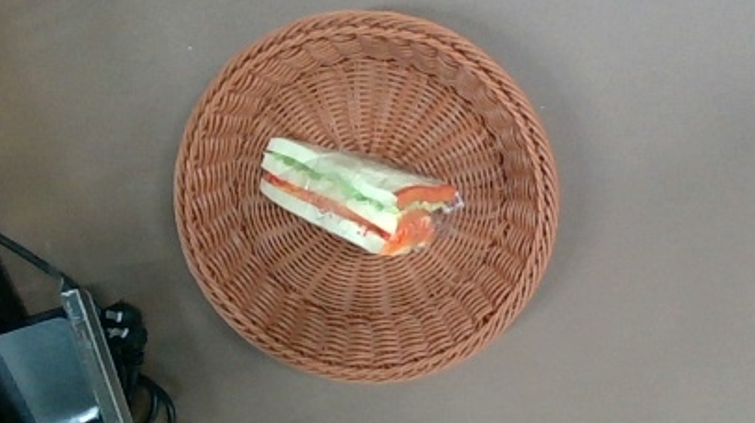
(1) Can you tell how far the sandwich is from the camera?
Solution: 48cm, roughly.
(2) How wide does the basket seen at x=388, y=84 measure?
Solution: Best guess: 29cm.
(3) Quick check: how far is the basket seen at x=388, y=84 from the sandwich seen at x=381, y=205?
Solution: About 13cm, straight-line.
